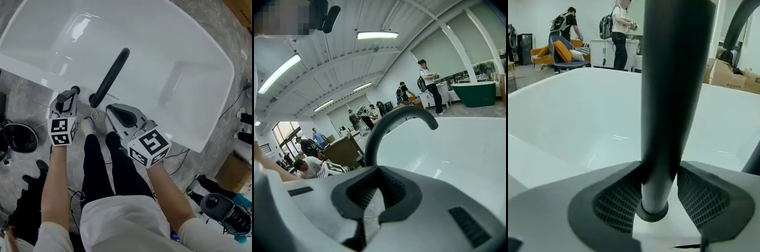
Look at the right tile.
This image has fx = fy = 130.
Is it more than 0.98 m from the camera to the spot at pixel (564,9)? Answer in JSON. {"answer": true}
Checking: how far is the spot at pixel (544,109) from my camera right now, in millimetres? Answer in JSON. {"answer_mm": 526}
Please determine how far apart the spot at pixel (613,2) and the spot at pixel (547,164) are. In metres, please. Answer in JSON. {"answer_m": 3.455}
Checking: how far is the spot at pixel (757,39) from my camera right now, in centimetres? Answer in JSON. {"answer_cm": 169.0}
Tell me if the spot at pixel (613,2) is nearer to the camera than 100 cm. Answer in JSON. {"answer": false}
